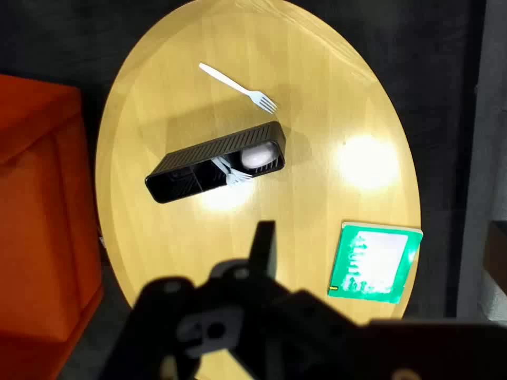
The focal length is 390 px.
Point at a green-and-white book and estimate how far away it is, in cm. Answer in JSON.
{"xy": [372, 262], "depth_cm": 97.9}
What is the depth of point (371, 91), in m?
0.768
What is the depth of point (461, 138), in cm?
140.0
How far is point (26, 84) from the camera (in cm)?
106.8
